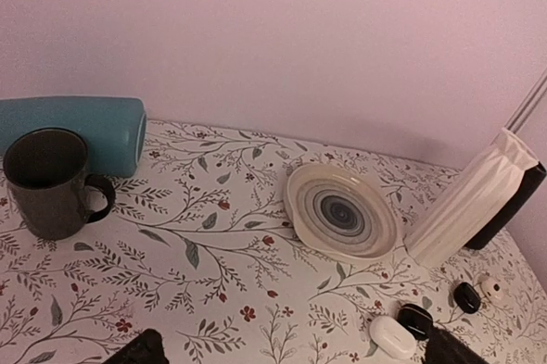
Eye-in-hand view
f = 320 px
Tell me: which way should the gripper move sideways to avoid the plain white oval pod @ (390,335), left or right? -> left
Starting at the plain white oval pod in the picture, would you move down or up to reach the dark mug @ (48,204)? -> up
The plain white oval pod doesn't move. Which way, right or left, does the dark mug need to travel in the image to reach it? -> right
